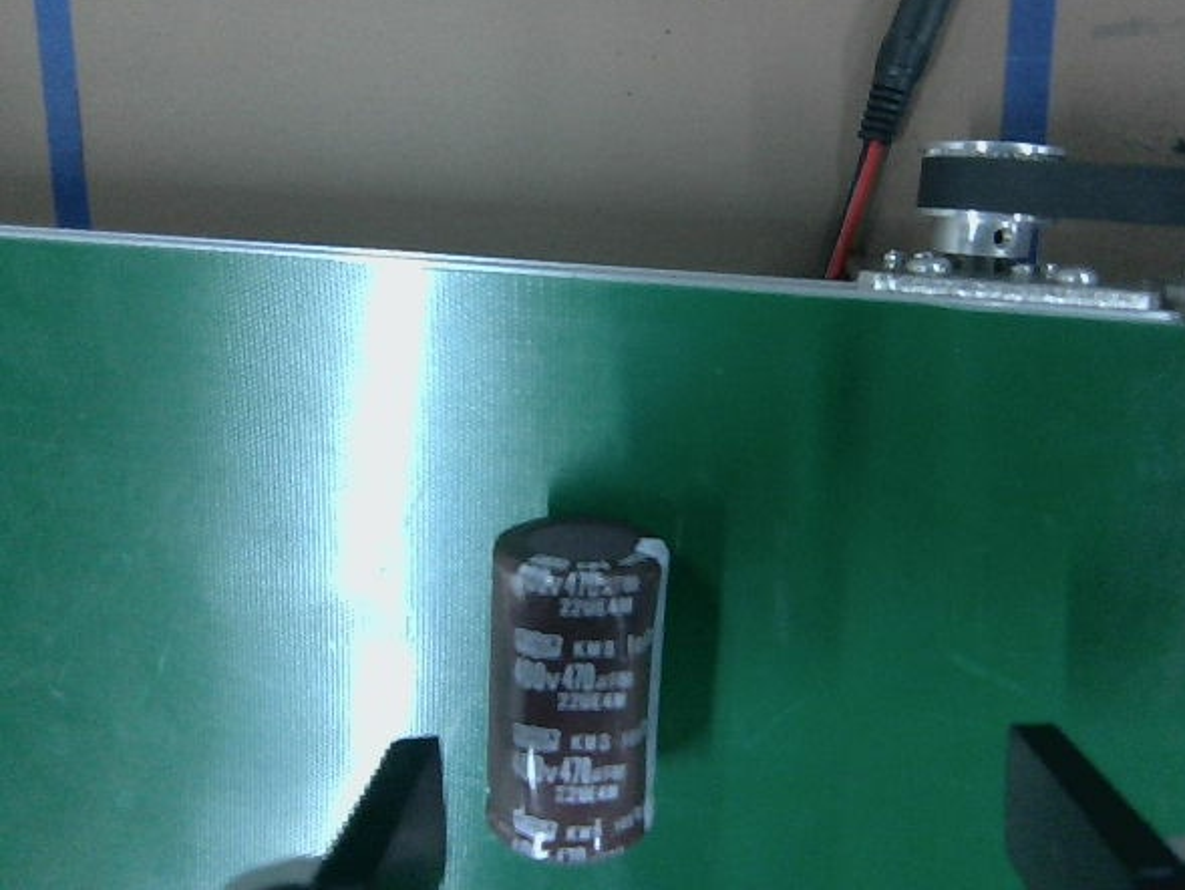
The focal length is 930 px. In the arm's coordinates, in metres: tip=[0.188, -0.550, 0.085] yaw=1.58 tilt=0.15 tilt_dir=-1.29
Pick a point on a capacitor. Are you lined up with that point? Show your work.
Capacitor: pixel (578, 685)
Going straight down, the gripper lands at: (726, 702)
Offset right in the image: about -0.023 m
Offset up in the image: about 0.014 m
Image right, in the arm's axes = (cos(yaw), sin(yaw)) = (cos(1.58), sin(1.58)) = (-0.009, 1.000)
Image up, in the arm's axes = (-sin(yaw), cos(yaw)) = (-1.000, -0.009)
Move = offset right * image right + offset up * image up = -0.023 * (-0.009, 1.000) + 0.014 * (-1.000, -0.009) = (-0.014, -0.023) m
New position = tip + move = (0.188, -0.550) + (-0.014, -0.023) = (0.174, -0.573) m
Length of the move = sqrt((-0.014)^2 + (-0.023)^2) = 0.027 m
Lined up (within 0.02 m)? 0.027 >= 0.02, so no
